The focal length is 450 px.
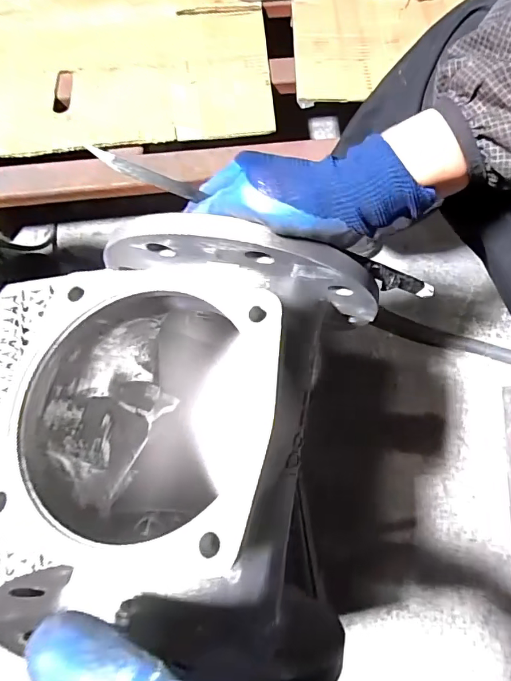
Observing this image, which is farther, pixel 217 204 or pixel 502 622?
pixel 502 622

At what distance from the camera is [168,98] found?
25.03 inches

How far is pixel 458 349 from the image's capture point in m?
0.645

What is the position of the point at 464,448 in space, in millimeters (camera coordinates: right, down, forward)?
(296, 144, 614)

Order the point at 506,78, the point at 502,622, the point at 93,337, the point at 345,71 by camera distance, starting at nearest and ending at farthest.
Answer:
1. the point at 506,78
2. the point at 93,337
3. the point at 502,622
4. the point at 345,71

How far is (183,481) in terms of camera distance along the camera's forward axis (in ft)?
1.329

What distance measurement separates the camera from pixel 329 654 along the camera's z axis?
28.2cm

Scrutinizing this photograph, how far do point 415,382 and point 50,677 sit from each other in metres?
0.541

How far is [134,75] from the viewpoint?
672 mm

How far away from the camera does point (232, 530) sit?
235mm

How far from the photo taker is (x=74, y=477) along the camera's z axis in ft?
1.031

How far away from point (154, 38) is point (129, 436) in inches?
25.13

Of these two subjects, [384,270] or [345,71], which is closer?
[384,270]

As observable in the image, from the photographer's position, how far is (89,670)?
8.42 inches

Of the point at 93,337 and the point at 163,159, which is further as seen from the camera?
the point at 163,159

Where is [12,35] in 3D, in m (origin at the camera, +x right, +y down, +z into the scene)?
(-0.376, -0.489, 0.710)

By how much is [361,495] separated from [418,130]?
1.652 ft

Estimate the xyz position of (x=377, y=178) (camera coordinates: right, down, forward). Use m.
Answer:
(0.071, -0.094, 0.237)

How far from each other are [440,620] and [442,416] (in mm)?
240

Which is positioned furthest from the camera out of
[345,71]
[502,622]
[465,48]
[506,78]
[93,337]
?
[345,71]

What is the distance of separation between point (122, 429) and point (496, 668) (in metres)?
0.538

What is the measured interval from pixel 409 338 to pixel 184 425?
0.396m

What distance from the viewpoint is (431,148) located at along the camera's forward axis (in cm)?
23.6
